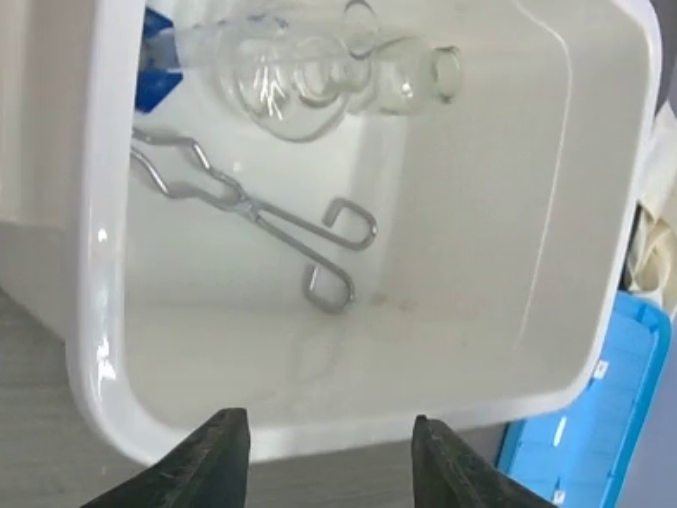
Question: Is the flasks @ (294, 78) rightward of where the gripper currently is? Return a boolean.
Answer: false

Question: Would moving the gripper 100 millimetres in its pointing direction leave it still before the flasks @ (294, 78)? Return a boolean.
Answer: true

